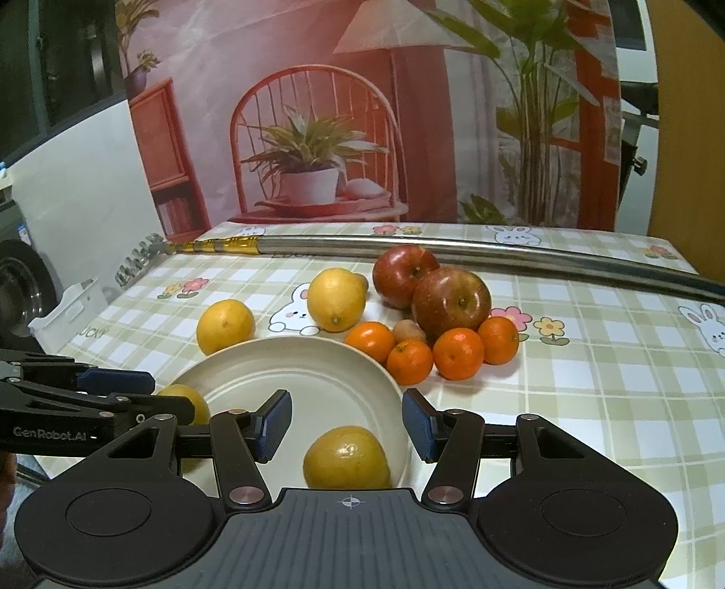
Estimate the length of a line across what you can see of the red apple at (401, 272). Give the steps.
Actual span ≈ 6.1 cm
Edges: (382, 299), (420, 247)
Span in the image = sqrt((420 - 382)^2 + (299 - 247)^2) = 64 px
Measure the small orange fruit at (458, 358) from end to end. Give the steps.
Actual span ≈ 3.8 cm
Edges: (456, 328), (460, 380)
Span in the image = sqrt((460 - 456)^2 + (380 - 328)^2) = 52 px
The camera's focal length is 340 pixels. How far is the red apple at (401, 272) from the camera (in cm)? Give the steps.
Depth = focal length * actual span / span in the image = 340 * 6.1 / 64 = 32.4 cm
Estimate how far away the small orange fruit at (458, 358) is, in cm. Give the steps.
Depth = focal length * actual span / span in the image = 340 * 3.8 / 52 = 24.8 cm
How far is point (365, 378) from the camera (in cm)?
24.0
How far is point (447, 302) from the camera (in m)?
0.257
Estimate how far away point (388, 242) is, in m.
0.414
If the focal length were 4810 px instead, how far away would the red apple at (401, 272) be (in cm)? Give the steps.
Depth = focal length * actual span / span in the image = 4810 * 6.1 / 64 = 458.5 cm
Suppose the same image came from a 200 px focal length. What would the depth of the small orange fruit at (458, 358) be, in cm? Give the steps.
Depth = focal length * actual span / span in the image = 200 * 3.8 / 52 = 14.6 cm
